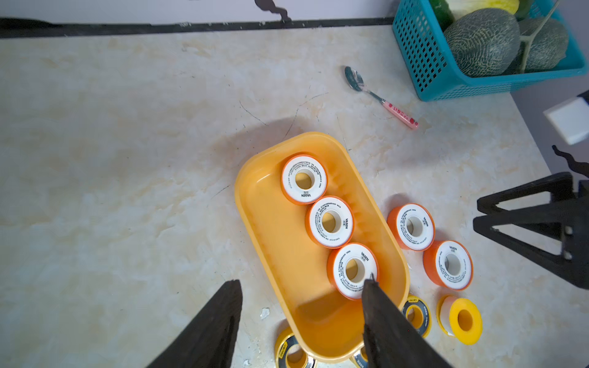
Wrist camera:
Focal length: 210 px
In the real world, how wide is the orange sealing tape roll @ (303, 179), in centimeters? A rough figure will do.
7cm, roughly.

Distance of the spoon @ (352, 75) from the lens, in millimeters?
Depth: 387mm.

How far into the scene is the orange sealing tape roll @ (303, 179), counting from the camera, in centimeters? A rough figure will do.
The depth is 32cm.

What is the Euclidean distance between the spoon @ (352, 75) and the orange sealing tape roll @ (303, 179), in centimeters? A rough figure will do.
Around 21cm, point to point.

